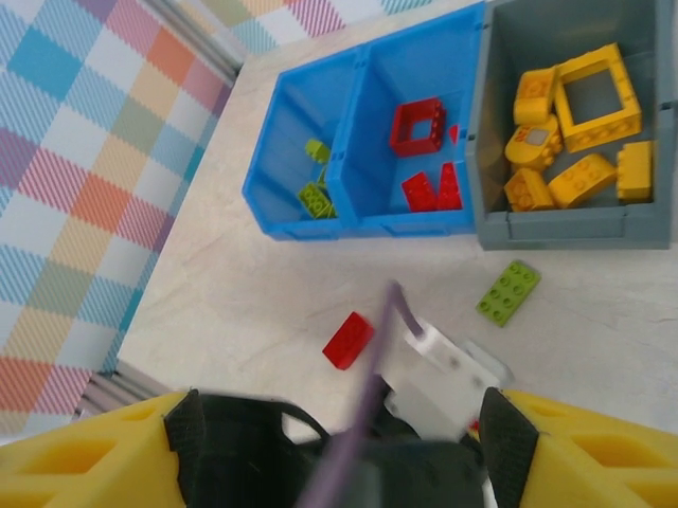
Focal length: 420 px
On a centred gripper, which side is a bumper pad against the yellow brick seen at (535, 94) least needed, left or right?
left
If the robot grabbed at the view's centre and missed the yellow brick seen at (535, 94), which way should the next attempt move, right or left?
right
